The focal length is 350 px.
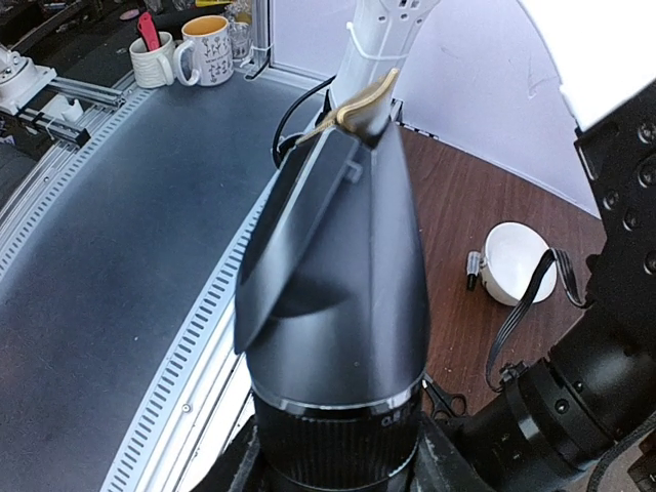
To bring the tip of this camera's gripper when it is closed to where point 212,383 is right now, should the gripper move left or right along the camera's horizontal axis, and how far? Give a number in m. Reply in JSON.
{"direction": "left", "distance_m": 0.140}

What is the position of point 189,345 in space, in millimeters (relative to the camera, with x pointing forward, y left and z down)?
(380, 172, 122)

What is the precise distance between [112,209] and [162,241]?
114 millimetres

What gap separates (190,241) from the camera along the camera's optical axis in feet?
1.461

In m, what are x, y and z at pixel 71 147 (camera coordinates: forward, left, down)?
(0.511, 0.495, -0.182)

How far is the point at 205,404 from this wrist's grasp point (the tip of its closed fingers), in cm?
32.4

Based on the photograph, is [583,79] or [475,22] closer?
[583,79]

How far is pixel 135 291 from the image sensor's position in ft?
1.321

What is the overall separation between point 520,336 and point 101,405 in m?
0.554

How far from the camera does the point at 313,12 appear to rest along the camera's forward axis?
0.535 metres

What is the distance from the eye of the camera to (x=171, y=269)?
424 mm

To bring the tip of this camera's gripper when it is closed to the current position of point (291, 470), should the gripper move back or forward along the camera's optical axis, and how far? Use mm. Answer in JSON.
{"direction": "back", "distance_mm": 29}

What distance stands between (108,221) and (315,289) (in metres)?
0.517

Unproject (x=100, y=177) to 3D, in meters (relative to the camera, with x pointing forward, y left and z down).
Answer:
(0.484, 0.386, -0.109)

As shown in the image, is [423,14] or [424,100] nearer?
[423,14]

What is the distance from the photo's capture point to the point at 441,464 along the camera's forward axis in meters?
0.063

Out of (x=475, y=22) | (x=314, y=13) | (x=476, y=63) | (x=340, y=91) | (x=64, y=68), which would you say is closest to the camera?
(x=340, y=91)

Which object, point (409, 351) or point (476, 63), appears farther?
point (476, 63)

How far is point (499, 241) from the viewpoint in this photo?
439mm

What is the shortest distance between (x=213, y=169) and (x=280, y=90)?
0.727ft

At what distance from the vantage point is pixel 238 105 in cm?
58.3

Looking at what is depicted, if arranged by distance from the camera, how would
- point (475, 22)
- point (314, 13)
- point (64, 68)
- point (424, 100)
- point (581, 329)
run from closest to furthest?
point (581, 329)
point (475, 22)
point (314, 13)
point (424, 100)
point (64, 68)

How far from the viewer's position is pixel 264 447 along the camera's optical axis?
6.8cm

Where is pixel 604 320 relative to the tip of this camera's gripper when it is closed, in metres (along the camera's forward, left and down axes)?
(0.009, -0.100, -0.026)

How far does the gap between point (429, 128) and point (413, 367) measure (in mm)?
672

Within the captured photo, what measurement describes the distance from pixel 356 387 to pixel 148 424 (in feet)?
1.294

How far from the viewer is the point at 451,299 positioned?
1.458 feet
